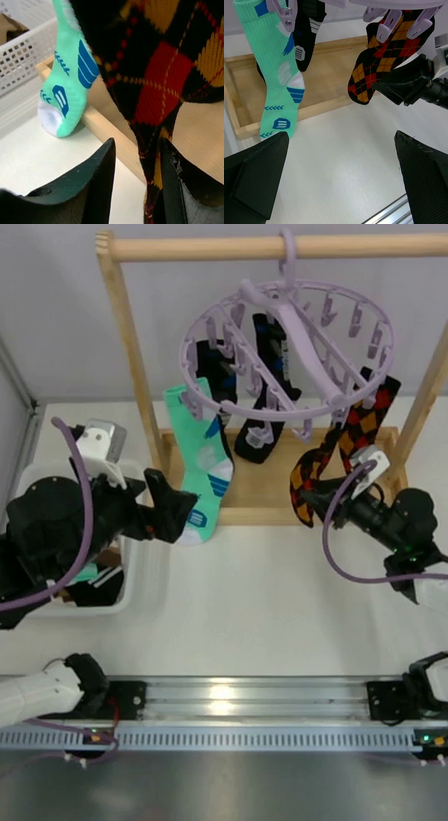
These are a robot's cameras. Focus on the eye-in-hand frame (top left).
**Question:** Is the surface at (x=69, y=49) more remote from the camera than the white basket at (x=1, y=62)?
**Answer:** No.

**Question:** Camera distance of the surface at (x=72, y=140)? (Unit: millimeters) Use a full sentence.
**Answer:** The z-distance from the camera to the surface at (x=72, y=140) is 402 millimeters.

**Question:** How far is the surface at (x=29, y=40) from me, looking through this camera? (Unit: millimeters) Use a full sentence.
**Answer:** From where the picture was taken, the surface at (x=29, y=40) is about 433 millimeters away.

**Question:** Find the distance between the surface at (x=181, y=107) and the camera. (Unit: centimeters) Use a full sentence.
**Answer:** Seen from the camera, the surface at (x=181, y=107) lies at a depth of 39 centimeters.

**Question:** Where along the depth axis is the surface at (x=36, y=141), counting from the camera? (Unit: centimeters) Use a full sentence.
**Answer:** The range from the camera to the surface at (x=36, y=141) is 41 centimeters.

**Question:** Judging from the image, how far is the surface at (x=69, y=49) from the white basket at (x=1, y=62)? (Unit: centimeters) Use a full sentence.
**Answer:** The estimated distance from the white basket at (x=1, y=62) to the surface at (x=69, y=49) is 16 centimeters.

